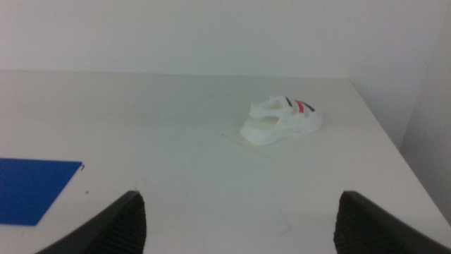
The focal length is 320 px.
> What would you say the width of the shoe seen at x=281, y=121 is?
about 6.0 cm
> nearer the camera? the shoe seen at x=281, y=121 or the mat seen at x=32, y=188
the mat
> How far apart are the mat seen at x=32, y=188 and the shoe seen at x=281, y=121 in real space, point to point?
about 30.8 cm
